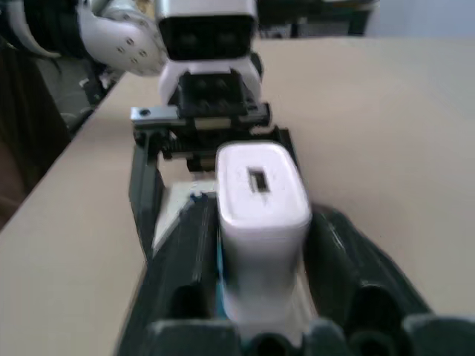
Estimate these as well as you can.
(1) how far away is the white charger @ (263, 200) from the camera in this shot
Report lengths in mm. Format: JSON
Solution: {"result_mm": 79}
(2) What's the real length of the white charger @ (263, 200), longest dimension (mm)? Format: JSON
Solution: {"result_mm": 58}
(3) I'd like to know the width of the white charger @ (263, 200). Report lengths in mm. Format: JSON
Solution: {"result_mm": 23}
